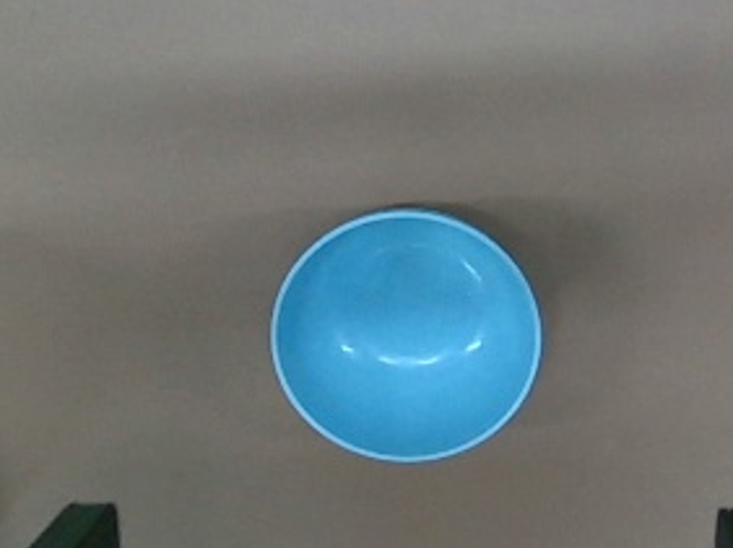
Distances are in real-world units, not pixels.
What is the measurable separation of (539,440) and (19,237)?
30.6 cm

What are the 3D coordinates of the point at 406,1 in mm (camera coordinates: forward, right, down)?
(497, 20, -137)

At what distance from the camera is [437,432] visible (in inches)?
21.57

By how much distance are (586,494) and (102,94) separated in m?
0.35

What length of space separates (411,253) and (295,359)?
82 millimetres

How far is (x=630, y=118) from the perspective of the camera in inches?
19.97

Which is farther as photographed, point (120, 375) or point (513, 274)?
point (120, 375)

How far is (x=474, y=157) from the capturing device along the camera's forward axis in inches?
20.60

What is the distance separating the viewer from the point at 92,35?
51.9 cm

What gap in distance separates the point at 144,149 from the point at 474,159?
173mm

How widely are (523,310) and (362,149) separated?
118 mm

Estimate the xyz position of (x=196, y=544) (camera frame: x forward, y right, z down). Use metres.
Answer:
(0.627, -0.097, 0.156)

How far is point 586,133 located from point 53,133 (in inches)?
10.93

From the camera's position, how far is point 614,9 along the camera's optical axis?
0.49 meters

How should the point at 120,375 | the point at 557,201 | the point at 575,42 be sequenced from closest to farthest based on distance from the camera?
the point at 575,42, the point at 557,201, the point at 120,375

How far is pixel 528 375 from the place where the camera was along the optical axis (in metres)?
0.51

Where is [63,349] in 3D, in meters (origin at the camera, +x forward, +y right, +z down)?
(0.587, -0.165, 0.040)

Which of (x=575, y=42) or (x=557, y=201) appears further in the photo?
(x=557, y=201)

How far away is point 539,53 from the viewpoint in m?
0.50

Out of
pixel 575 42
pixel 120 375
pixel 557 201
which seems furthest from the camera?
pixel 120 375

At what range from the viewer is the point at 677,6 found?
0.48 meters

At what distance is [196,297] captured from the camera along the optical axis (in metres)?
0.57
